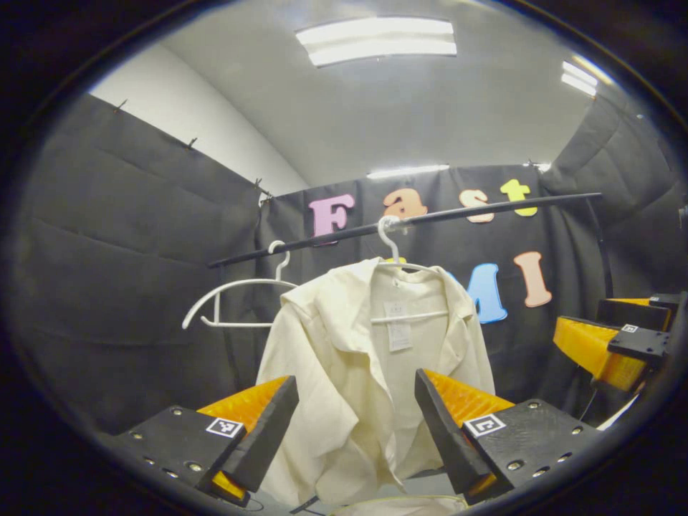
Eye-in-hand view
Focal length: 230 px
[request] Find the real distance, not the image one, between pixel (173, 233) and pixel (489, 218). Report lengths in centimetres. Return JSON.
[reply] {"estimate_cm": 150.2}
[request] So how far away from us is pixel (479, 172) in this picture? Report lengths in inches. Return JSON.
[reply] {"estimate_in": 42.9}
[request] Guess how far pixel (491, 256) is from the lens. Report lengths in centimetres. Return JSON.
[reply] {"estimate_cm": 89.9}
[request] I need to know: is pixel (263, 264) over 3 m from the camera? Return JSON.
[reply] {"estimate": false}
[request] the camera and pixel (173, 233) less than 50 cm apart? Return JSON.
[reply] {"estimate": false}
